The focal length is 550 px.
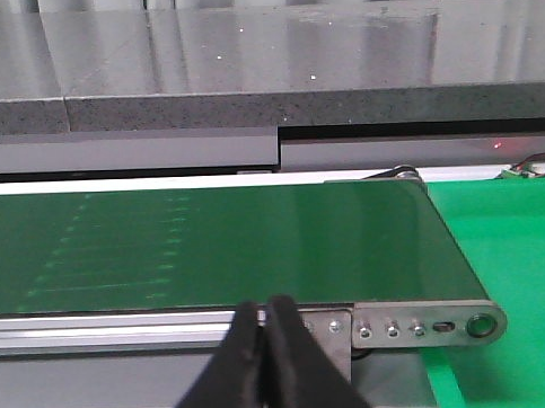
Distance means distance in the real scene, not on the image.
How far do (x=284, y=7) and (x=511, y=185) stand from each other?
720mm

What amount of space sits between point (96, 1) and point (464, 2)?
745mm

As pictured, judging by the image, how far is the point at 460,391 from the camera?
29.8cm

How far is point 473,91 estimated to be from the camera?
570 millimetres

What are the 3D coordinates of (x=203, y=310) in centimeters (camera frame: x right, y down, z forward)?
(-3.7, 5.8, 30.1)

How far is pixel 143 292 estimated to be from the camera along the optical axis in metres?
0.316

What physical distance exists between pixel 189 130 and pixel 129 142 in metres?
0.069

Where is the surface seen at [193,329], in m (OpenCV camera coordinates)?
(-0.043, 0.068, 0.301)

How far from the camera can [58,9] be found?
1177 millimetres

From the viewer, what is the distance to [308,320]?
0.301m

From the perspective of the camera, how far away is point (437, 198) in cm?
50.6

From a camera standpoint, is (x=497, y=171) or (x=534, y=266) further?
(x=497, y=171)

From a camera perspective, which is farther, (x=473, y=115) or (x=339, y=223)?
(x=473, y=115)

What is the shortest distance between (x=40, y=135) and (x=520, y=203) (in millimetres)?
488

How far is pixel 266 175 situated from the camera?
62.0 centimetres

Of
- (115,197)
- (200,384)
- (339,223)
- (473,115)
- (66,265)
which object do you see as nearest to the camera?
(200,384)

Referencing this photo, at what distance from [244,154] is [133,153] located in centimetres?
12.3

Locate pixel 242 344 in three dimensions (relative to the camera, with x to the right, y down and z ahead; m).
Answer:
(-0.005, 0.023, 0.093)

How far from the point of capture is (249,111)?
580 millimetres

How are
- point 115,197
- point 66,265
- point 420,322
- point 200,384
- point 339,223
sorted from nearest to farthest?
point 200,384
point 420,322
point 66,265
point 339,223
point 115,197

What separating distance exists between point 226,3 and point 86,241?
0.952 m

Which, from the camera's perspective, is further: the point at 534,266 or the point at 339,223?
the point at 534,266

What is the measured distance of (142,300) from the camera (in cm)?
31.0
